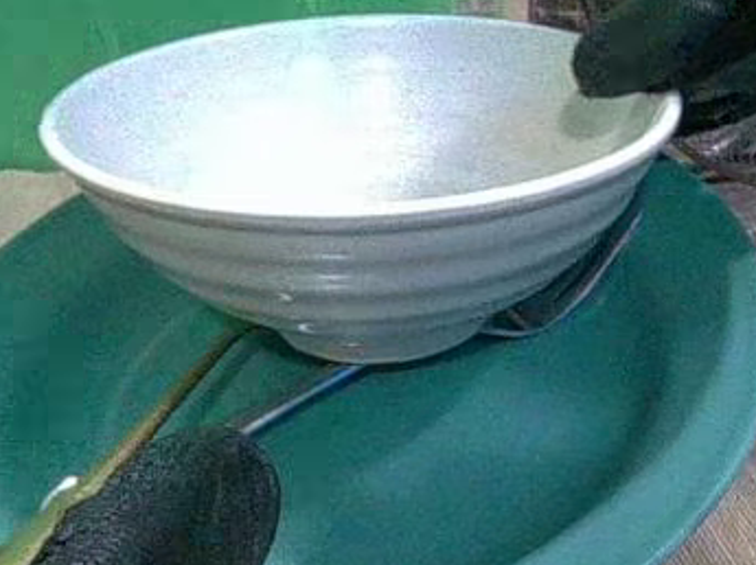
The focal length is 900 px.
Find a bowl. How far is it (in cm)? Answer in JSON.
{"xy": [364, 180], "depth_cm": 26.3}
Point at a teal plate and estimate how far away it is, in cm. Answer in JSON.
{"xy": [480, 493], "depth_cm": 20.8}
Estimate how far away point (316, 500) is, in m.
0.211
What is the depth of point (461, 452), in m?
0.217
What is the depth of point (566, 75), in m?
0.250
